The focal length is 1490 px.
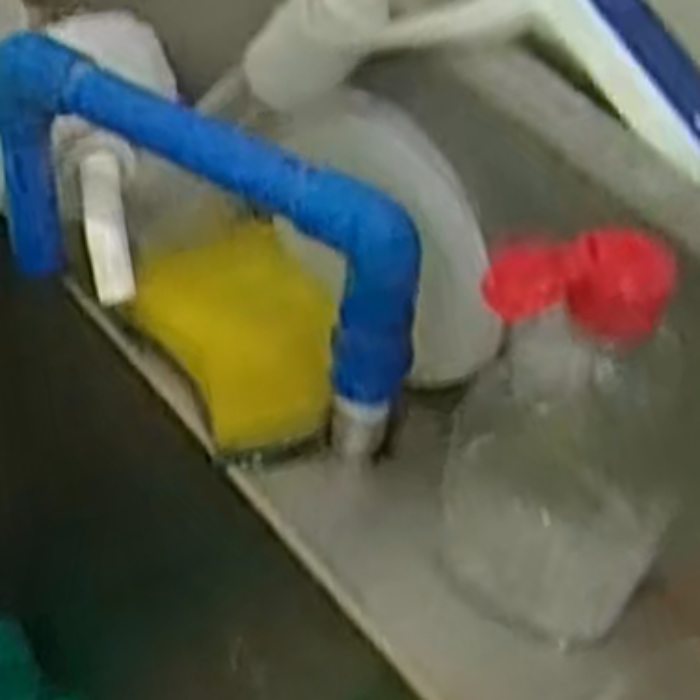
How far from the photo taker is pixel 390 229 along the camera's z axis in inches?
19.06

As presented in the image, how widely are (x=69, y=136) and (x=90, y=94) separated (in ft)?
0.291

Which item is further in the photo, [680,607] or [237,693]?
[237,693]

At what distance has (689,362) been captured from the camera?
1.514 ft

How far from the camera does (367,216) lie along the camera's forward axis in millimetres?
483

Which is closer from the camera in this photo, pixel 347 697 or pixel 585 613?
pixel 585 613

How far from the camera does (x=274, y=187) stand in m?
0.486

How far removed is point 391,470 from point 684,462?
12.9 centimetres

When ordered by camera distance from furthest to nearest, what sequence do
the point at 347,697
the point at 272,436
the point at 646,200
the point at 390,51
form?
the point at 347,697, the point at 272,436, the point at 390,51, the point at 646,200

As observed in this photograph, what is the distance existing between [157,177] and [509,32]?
0.665ft

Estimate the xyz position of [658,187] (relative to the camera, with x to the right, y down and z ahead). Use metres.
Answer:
(0.091, -0.048, 0.444)

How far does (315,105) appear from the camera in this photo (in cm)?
52.4

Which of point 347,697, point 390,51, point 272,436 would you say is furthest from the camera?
point 347,697

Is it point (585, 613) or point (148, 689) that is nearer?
point (585, 613)

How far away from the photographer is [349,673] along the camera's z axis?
86.8 centimetres

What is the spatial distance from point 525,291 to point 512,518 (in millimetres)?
115

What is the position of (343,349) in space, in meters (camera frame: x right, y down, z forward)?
(-0.002, 0.000, 0.520)

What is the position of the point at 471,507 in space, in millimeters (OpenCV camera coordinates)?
(41, 53, 509)

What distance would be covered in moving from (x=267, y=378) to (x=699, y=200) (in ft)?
0.588

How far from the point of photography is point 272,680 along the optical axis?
87.4 cm

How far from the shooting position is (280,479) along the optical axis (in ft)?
1.855

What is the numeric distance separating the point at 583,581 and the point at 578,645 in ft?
0.078

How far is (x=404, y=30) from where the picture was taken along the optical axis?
0.479 meters
